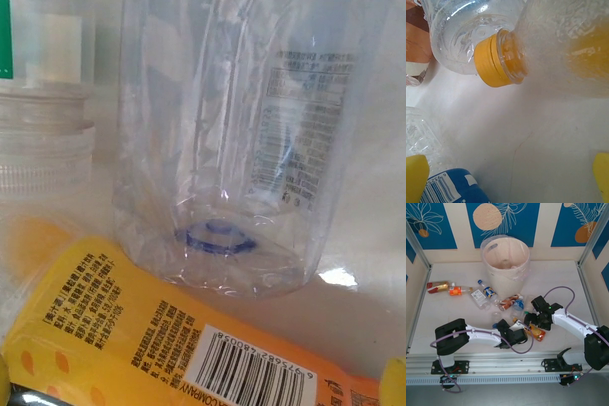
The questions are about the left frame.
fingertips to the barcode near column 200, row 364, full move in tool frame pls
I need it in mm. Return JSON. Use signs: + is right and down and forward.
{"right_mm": 2, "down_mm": -1, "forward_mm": 2}
